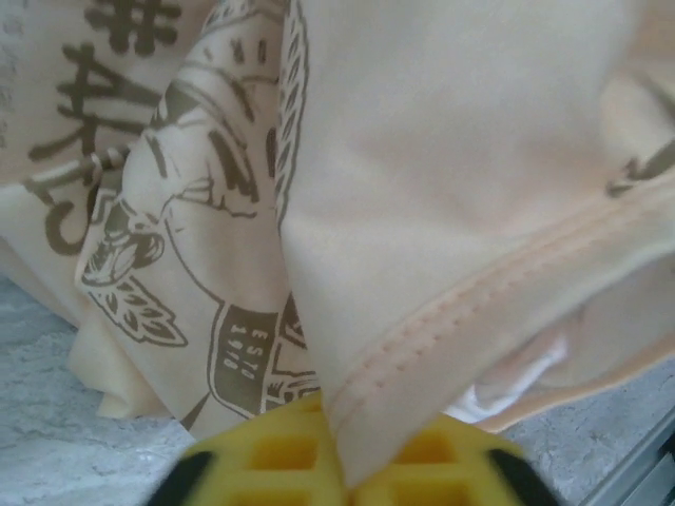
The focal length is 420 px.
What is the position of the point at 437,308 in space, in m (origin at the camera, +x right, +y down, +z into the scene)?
(0.013, 0.007, 0.055)

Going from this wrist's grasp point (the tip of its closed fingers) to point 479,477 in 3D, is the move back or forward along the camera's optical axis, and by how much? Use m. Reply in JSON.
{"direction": "back", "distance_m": 0.036}

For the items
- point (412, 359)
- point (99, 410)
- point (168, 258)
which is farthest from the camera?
point (99, 410)

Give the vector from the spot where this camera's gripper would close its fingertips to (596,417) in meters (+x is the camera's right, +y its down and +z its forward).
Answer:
(0.148, 0.062, 0.148)

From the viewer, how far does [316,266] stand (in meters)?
0.06

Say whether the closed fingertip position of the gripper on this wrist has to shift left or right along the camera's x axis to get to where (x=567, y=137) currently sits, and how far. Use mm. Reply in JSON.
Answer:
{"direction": "right", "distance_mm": 31}

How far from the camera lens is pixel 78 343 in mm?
125

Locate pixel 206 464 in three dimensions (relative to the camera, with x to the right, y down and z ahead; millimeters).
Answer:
(-20, 31, 61)

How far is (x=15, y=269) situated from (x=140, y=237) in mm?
45

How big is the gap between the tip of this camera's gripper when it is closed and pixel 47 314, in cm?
10.2

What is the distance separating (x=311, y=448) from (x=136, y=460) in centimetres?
10.0

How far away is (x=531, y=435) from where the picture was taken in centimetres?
21.7

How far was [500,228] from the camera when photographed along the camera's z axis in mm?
60

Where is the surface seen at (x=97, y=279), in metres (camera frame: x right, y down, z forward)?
(-0.068, 0.007, 0.115)

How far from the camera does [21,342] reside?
0.12m

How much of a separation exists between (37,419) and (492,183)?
0.15 m

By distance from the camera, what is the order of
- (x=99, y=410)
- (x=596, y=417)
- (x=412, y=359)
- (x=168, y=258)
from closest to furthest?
(x=412, y=359), (x=168, y=258), (x=99, y=410), (x=596, y=417)

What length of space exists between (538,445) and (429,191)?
21.3 centimetres

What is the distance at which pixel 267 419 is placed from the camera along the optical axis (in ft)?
0.25

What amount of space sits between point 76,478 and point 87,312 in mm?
54

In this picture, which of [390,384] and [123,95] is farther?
[123,95]

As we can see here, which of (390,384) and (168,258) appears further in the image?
(168,258)

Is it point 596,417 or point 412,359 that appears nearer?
point 412,359

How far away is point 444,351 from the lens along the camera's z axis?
0.05 meters

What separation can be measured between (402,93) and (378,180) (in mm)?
14

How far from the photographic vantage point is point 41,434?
0.412 ft

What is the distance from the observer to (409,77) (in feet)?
0.20
